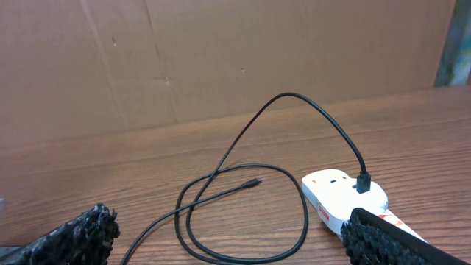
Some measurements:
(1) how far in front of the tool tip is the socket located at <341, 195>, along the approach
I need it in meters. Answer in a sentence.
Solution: Projected onto the approach axis, the distance from the fingertips to the socket located at <341, 195> comes to 0.136 m.
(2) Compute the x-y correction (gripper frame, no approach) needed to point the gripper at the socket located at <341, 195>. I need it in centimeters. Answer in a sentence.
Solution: Aligning the claw with the socket located at <341, 195> in the gripper's own frame takes 11.8 cm right and 10.0 cm down.
